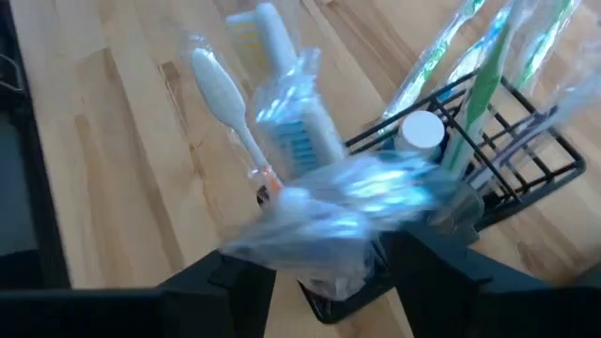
**Question:** I need the distance between the fingertips and the white-capped toothpaste tube at <420, 133>. [m]
**Answer:** 0.077m

